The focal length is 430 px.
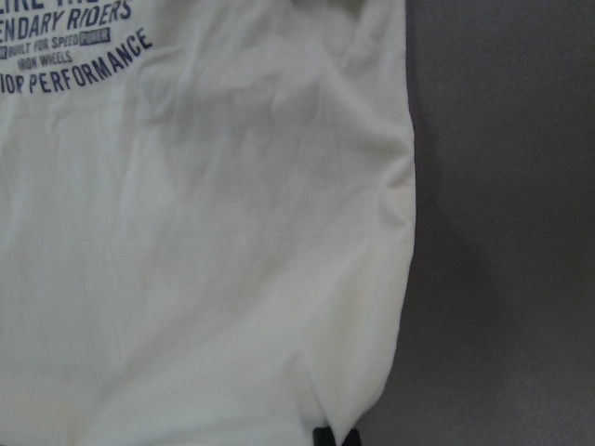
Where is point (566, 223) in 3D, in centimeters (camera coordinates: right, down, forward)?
(11.5, 0.1, 18.3)

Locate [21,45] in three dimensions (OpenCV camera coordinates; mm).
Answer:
(-150, -96, 232)

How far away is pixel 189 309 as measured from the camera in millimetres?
224

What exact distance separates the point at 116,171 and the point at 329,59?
124 mm

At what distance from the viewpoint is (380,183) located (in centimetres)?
19.4

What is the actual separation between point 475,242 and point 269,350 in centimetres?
10.6

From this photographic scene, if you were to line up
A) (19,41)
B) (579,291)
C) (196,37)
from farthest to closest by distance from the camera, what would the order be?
(19,41)
(196,37)
(579,291)

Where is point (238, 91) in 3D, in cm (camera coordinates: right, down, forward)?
(-2.9, -6.2, 20.5)

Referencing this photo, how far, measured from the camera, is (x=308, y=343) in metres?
0.181

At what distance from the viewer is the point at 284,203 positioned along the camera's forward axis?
0.679 feet

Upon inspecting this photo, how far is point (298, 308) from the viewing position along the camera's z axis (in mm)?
202

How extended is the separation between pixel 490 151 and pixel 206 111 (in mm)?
133

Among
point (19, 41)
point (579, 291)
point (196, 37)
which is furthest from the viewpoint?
point (19, 41)

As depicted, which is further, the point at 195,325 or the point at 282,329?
the point at 195,325

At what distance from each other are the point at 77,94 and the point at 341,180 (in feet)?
0.485

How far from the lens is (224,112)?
20.8 centimetres

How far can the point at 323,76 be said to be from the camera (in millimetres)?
194

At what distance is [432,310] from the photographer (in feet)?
0.656

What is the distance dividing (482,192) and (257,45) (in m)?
0.123

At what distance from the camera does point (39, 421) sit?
24.9cm

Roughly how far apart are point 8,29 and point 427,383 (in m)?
0.287

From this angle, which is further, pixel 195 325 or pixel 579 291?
pixel 195 325

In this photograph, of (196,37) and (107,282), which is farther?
(107,282)
